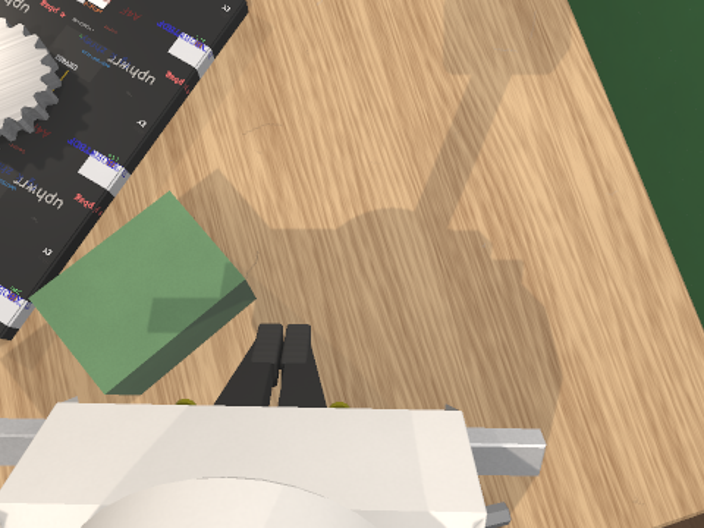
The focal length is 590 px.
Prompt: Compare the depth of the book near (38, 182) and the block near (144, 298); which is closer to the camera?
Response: the block

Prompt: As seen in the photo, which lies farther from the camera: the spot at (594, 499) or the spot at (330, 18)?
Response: the spot at (330, 18)

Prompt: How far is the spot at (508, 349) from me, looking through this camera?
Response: about 270 mm

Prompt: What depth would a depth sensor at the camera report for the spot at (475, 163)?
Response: about 288 mm

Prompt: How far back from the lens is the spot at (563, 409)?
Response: about 265 mm

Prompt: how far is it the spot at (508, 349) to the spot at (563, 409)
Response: about 35 mm

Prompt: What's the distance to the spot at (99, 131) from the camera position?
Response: about 269 mm

